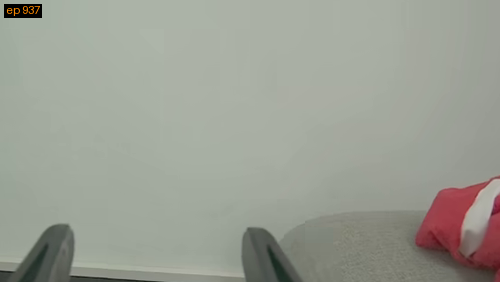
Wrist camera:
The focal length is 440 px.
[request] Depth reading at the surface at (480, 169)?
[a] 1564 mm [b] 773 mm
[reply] [b]
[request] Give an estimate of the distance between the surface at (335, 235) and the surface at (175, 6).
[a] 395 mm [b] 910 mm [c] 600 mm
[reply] [a]
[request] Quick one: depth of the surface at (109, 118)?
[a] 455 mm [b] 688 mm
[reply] [b]
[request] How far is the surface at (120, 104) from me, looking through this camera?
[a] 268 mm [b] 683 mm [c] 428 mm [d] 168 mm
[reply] [b]
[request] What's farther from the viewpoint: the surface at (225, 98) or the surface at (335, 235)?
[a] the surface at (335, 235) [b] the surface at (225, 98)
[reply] [b]
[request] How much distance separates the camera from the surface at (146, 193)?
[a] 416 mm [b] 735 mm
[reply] [b]
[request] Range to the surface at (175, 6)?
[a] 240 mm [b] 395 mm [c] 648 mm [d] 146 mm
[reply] [c]
